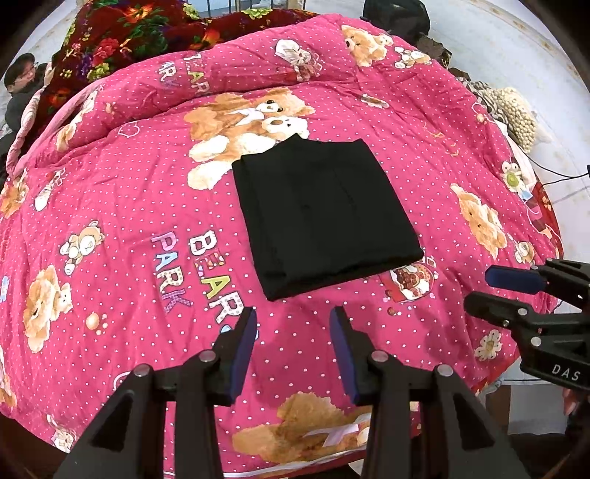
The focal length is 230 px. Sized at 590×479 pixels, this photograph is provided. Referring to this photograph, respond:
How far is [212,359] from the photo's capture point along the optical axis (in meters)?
0.076

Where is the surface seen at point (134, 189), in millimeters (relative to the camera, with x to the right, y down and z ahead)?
(-250, -102, 288)

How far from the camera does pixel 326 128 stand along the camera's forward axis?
1.154 feet

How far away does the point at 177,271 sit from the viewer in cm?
25.1

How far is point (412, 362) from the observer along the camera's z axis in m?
0.215

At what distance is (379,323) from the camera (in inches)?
9.21

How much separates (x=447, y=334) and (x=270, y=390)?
0.749 ft

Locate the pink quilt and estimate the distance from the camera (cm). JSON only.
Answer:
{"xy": [147, 206], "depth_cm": 27.9}

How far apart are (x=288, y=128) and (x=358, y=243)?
0.240 m

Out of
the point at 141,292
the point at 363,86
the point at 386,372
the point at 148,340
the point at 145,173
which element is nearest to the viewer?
the point at 386,372

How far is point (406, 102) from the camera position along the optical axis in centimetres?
40.8

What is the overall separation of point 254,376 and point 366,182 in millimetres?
277

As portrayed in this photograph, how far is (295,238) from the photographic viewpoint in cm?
25.2

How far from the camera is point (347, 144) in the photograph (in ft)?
1.034

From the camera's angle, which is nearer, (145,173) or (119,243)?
(119,243)

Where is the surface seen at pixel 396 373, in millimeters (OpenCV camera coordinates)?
(37, 43, 66)

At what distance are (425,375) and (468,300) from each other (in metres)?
0.090

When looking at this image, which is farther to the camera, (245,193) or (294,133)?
(294,133)
